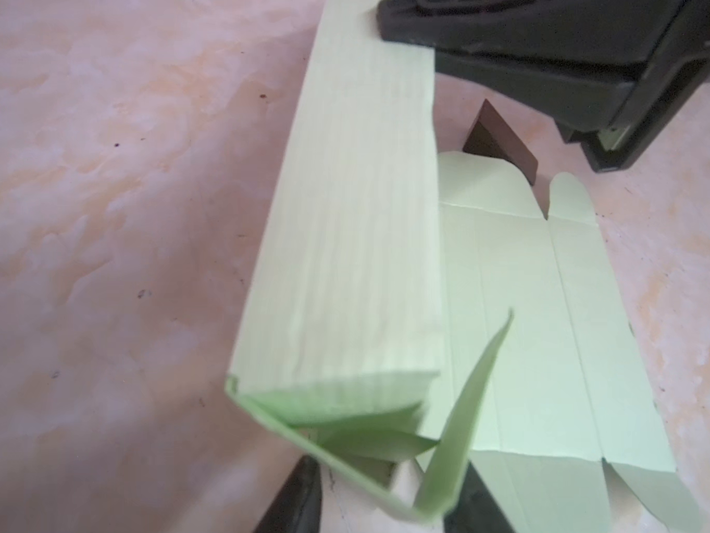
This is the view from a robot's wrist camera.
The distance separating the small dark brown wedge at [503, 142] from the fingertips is 23 cm.
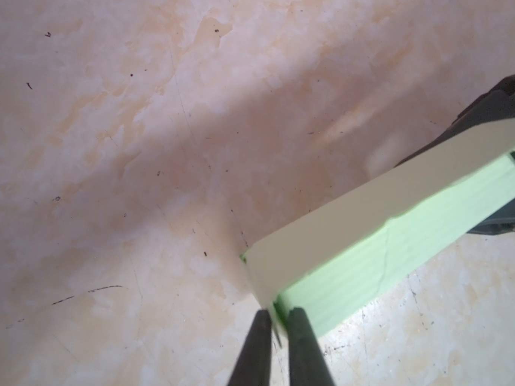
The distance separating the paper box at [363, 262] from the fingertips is 4 cm.
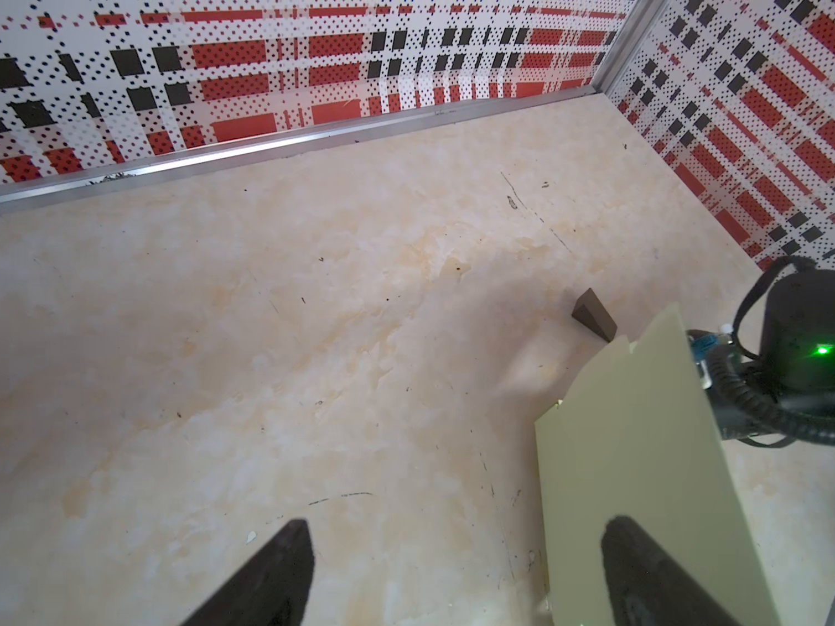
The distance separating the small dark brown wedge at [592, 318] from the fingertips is 39 cm.
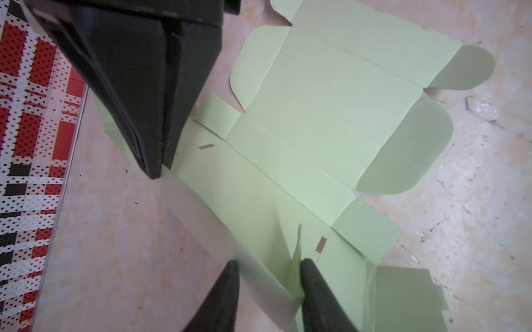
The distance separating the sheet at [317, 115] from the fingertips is 15 cm.
